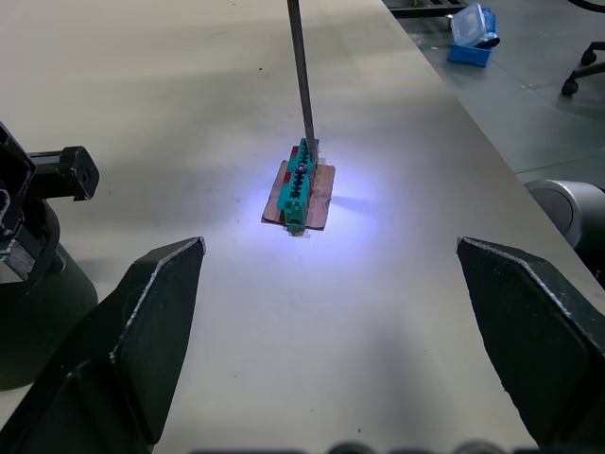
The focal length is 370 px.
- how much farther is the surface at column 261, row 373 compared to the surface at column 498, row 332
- Along the optical axis, the surface at column 261, row 373 is offset behind the surface at column 498, row 332 by 3.9 cm.
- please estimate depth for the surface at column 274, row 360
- As far as I can tell, the surface at column 274, row 360 is 12.2 cm from the camera.
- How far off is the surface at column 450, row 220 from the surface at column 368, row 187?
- Between the surface at column 368, row 187 and the surface at column 450, row 220, the distance is 3.9 cm.
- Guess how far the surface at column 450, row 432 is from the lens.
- The range from the camera to the surface at column 450, row 432 is 10.6 cm.
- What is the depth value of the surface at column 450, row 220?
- The estimated depth of the surface at column 450, row 220 from the camera is 15.8 cm.
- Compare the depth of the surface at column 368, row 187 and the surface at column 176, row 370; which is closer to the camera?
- In the comparison between the surface at column 368, row 187 and the surface at column 176, row 370, the closer to the camera is the surface at column 176, row 370.
